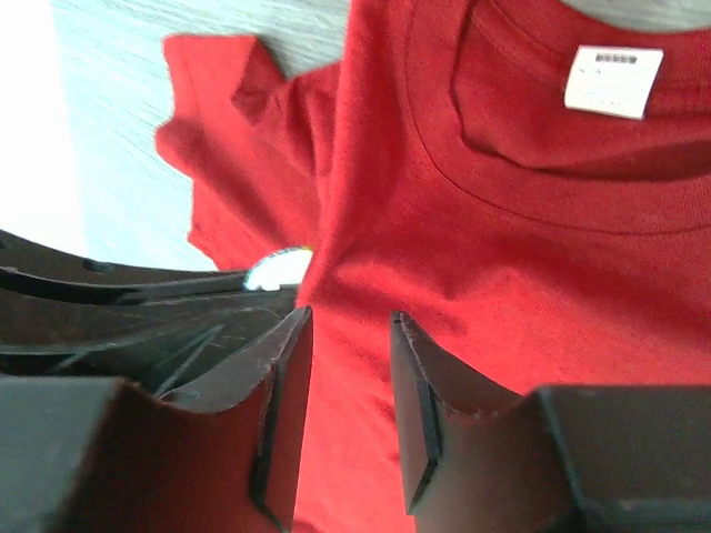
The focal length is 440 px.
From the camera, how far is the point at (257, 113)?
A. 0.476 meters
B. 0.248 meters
B
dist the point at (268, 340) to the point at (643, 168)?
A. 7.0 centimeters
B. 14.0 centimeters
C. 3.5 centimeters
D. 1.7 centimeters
B
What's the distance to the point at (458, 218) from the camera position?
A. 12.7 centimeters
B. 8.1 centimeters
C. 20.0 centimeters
C
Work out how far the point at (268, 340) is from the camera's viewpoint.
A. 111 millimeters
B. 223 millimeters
A
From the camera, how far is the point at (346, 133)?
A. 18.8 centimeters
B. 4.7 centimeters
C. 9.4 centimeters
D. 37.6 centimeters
A
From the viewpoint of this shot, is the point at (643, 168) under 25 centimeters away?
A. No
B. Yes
B
